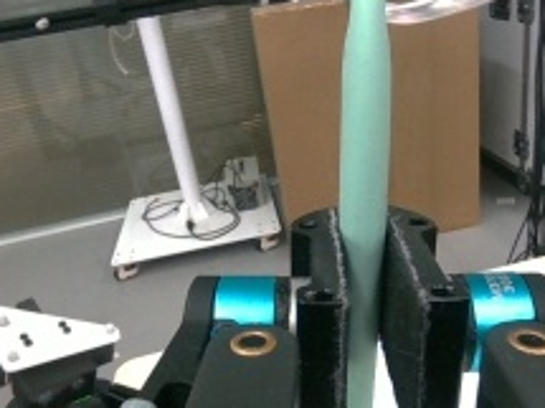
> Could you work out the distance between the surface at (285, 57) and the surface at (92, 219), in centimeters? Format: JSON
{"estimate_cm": 130.0}
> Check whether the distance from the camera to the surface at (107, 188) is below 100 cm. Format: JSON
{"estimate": false}
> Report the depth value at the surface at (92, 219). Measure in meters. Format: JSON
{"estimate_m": 2.585}
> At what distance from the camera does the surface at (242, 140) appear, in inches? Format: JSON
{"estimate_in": 98.9}
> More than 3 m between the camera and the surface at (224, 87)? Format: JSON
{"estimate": false}
